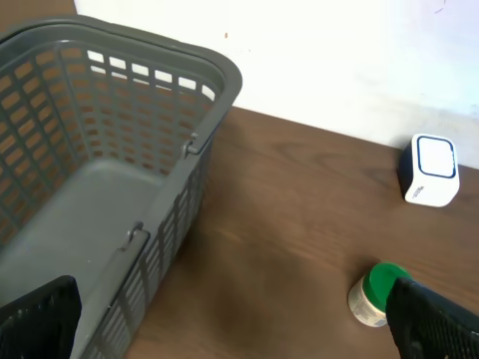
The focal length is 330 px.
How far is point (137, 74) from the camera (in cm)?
45.1
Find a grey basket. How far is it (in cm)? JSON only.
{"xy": [65, 118], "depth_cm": 51.6}
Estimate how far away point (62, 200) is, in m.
0.554
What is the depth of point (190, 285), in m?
0.500
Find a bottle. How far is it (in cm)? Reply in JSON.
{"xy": [369, 293], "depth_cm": 44.1}
